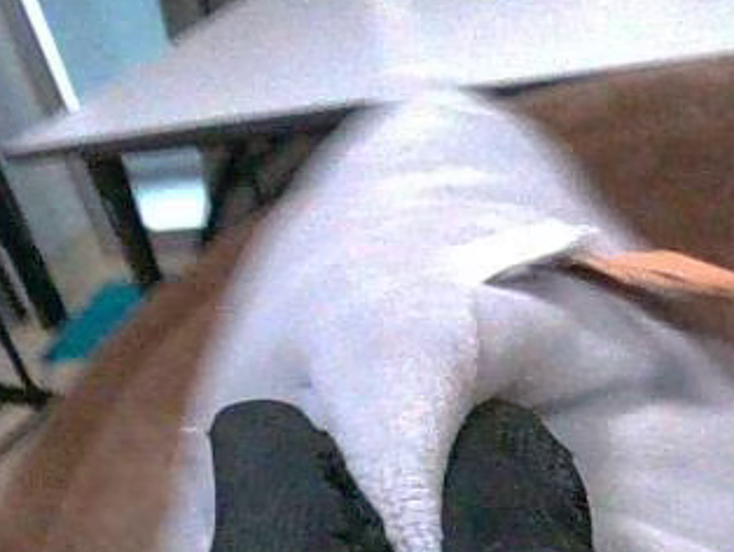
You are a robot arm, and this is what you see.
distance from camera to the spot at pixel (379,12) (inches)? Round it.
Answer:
Around 38 in
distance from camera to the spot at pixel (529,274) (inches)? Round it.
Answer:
Around 5 in
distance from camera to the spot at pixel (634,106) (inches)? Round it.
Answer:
Around 23 in
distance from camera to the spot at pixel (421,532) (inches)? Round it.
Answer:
Around 3 in
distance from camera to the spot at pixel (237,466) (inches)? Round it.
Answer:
Around 3 in
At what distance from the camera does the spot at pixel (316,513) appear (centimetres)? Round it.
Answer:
Around 7 cm
